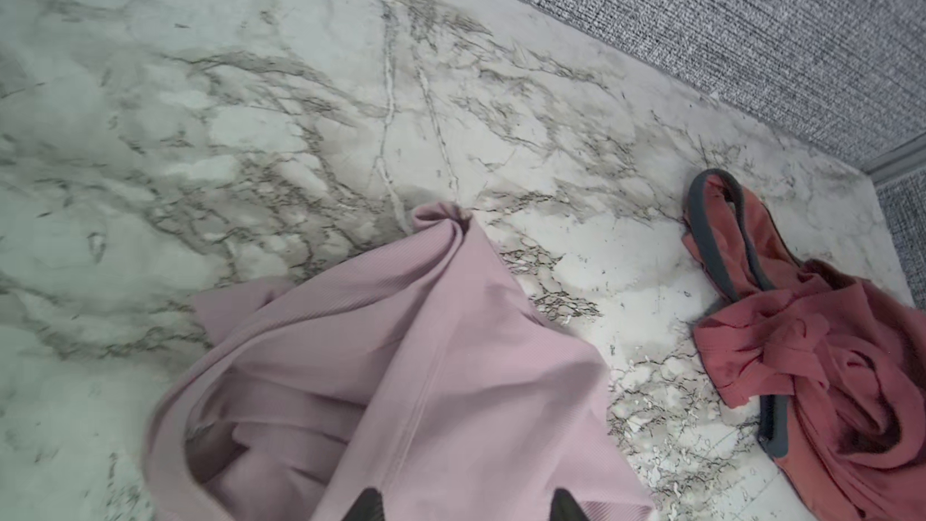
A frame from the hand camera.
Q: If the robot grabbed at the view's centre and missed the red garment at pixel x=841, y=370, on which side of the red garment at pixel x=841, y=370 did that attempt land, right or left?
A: Left.
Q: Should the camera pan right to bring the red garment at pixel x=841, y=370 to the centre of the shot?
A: Yes.
